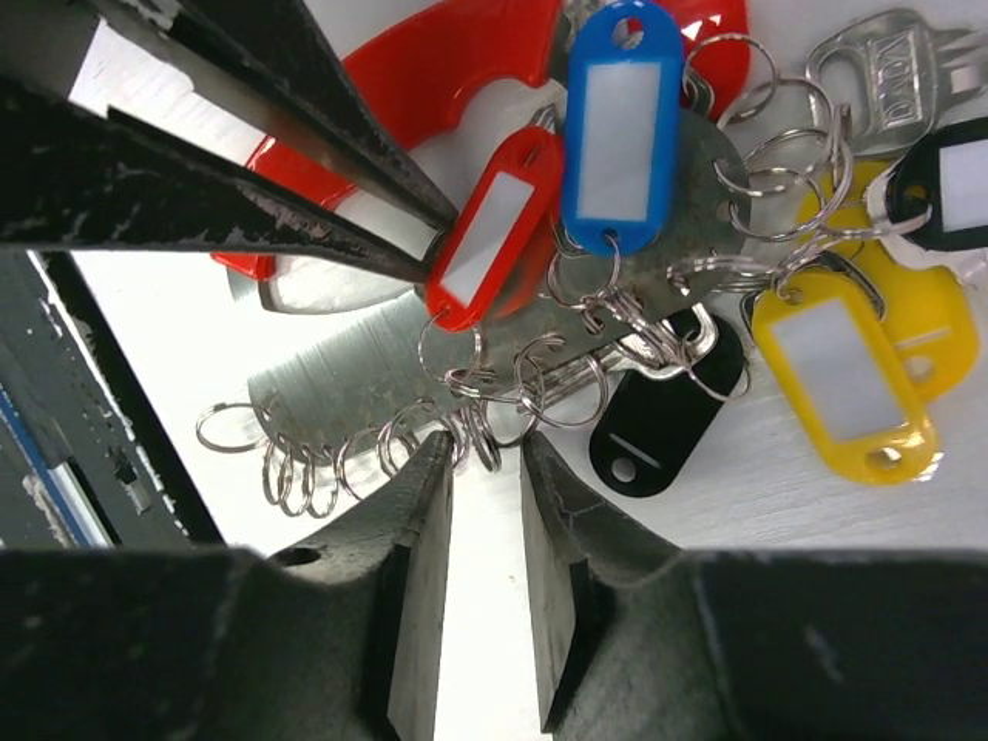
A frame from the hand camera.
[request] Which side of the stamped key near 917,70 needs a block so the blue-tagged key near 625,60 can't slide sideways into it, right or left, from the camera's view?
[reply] left
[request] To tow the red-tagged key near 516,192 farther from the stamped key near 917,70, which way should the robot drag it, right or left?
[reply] left
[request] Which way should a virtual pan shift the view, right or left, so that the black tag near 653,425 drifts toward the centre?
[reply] right
